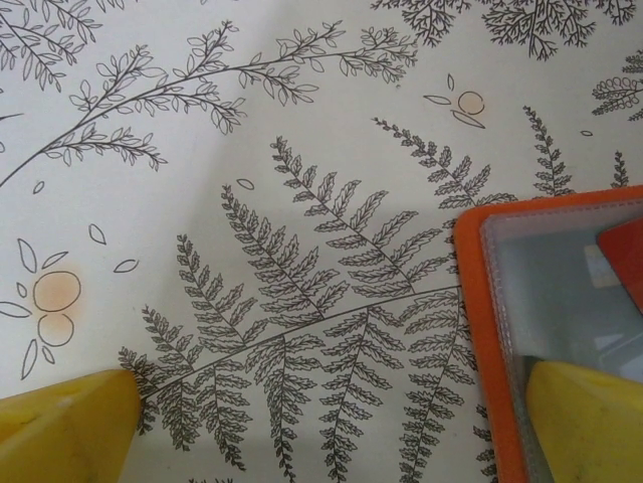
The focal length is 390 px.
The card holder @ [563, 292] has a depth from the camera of 10 centimeters.
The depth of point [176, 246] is 11 centimeters.
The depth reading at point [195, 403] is 10 centimeters.
